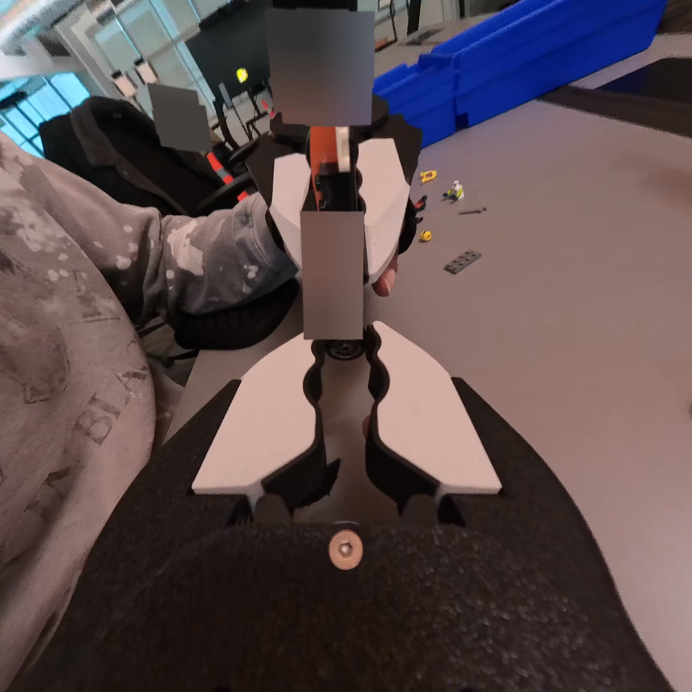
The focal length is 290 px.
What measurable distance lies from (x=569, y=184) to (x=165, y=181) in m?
1.124

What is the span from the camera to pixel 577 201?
281 mm

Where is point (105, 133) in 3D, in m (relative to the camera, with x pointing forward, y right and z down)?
(0.834, -0.691, -0.609)

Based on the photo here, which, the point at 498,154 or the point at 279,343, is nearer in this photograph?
the point at 279,343

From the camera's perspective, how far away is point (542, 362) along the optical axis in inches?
7.54

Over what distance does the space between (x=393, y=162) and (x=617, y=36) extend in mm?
590

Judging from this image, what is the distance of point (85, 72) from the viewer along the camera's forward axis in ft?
15.128

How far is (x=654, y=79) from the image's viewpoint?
0.376 meters

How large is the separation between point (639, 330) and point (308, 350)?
0.210 metres

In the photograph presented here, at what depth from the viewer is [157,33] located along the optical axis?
14.257ft

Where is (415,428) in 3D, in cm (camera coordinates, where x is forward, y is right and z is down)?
(7.7, 1.8, 2.2)

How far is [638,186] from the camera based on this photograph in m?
0.262

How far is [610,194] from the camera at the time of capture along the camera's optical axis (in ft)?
0.885

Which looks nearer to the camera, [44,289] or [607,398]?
[607,398]

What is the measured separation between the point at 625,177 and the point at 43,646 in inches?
23.40

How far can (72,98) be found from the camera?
462.8cm

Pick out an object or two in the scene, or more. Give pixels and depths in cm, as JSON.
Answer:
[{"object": "dark grey plate", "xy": [463, 261], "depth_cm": 28.1}, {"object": "minifigure", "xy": [455, 191], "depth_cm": 35.9}, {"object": "car", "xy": [329, 176], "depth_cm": 10.2}]

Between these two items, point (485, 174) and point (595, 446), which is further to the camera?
point (485, 174)
